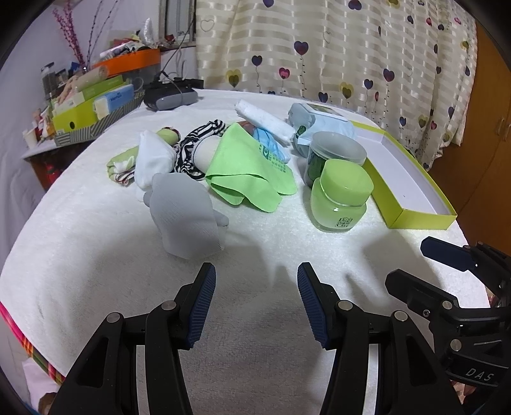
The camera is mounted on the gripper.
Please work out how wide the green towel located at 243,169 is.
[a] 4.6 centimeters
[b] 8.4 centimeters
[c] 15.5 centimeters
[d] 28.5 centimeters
b
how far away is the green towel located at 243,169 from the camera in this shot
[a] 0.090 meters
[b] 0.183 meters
b
